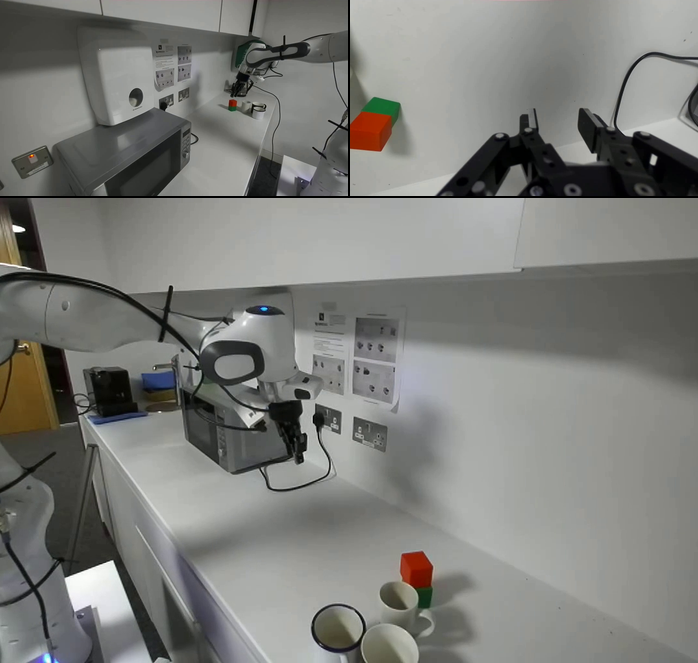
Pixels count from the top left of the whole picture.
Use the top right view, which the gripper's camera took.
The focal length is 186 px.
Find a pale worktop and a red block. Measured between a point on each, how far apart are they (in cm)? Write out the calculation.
Pale worktop: at (472, 60), depth ≈ 38.2 cm
Red block: at (370, 130), depth ≈ 32.9 cm
Difference across the image ≈ 21.3 cm
Depth difference = 38.2 - 32.9 = 5.3 cm
Distance = √(difference across the image² + depth difference²) = √(21.3² + 5.3²) = 21.9 cm
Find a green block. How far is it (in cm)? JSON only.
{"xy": [383, 106], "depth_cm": 38.3}
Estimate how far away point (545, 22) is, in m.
0.362
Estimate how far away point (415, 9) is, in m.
0.319
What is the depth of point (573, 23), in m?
0.371
